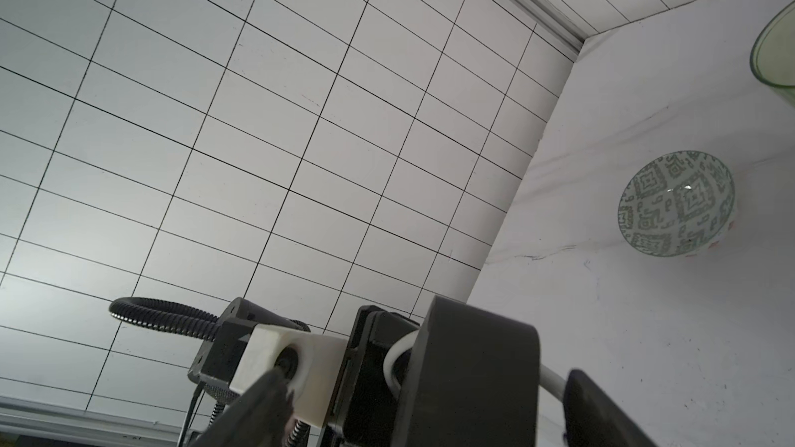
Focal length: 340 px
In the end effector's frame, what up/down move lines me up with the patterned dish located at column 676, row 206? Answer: 4.1 in down
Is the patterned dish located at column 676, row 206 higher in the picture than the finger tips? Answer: yes
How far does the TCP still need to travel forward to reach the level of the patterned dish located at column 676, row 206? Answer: approx. 11.6 in
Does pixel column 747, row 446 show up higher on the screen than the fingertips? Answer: no
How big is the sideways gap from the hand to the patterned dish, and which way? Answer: 11.8 in to the right
